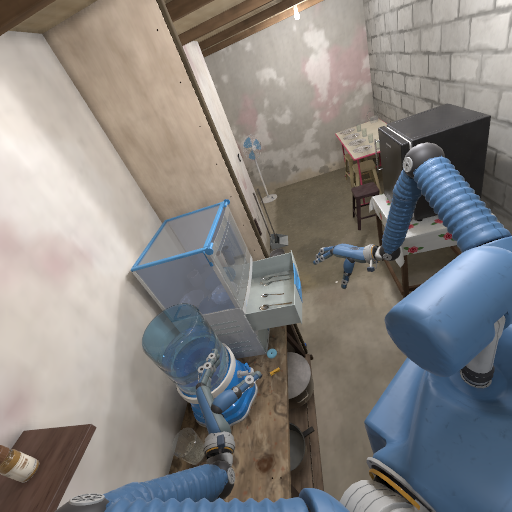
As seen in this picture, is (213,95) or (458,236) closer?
(458,236)

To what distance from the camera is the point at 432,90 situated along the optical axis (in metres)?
2.55

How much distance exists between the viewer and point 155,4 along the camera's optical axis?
105.0 cm

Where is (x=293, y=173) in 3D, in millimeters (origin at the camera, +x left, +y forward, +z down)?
(-728, 5256, -1602)

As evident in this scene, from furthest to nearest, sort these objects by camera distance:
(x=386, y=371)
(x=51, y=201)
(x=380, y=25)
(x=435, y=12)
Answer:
1. (x=380, y=25)
2. (x=435, y=12)
3. (x=386, y=371)
4. (x=51, y=201)

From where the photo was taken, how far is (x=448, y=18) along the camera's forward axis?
6.757 feet

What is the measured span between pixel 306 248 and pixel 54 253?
289.9 centimetres

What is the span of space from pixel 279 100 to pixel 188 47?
2382 mm

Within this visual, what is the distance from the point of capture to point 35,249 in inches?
35.15

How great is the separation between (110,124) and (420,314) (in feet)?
4.98

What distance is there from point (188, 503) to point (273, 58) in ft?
16.88

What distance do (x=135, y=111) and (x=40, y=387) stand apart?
46.37 inches

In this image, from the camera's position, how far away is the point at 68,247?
1.01 meters

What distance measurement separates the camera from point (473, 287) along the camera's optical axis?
1.251 ft

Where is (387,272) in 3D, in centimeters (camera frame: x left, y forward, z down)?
(-131.8, 271.3, 16.5)

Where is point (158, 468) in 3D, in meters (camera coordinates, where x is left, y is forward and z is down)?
(0.418, 1.161, 0.911)

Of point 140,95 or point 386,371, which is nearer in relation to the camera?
point 140,95

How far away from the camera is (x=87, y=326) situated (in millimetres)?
1005

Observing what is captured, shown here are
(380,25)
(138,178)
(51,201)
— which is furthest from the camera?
(380,25)

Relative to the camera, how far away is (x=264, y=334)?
1537 mm

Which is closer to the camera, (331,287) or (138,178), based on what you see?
(138,178)

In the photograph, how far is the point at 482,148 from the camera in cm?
164.5

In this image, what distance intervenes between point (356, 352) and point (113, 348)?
5.895ft
